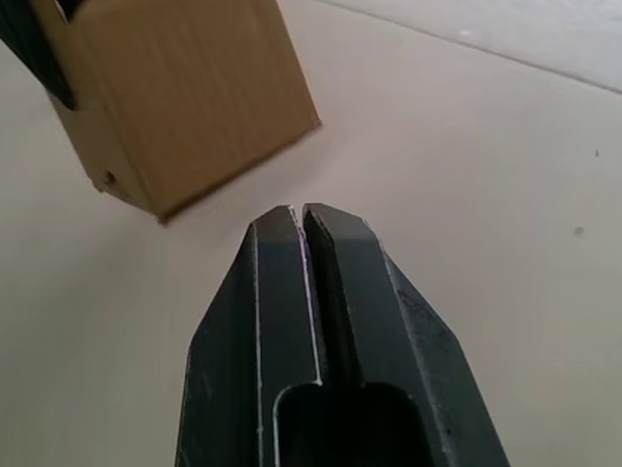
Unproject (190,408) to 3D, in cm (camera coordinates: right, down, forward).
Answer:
(-1.3, 1.9, 6.3)

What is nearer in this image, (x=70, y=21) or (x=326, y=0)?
(x=70, y=21)

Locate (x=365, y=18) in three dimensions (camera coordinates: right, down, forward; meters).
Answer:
(0.031, -0.123, 0.328)

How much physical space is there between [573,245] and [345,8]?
0.20 m

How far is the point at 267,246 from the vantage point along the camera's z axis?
0.261ft

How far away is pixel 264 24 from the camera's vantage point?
0.20 m

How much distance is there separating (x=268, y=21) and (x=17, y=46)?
0.08 metres

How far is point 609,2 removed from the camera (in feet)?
0.93

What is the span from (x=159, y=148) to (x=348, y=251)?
124 mm

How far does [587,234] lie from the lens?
0.21m

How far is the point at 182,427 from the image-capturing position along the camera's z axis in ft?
0.20

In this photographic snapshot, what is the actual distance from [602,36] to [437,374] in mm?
259

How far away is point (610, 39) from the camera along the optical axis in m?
0.27

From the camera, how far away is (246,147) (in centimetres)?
20.5

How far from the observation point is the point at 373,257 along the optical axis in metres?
0.08

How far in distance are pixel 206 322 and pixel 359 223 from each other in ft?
0.09

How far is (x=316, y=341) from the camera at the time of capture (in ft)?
0.22

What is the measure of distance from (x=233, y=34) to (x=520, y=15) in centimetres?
17.6

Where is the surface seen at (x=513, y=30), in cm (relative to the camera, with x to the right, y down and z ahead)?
(10.1, -10.1, 29.1)
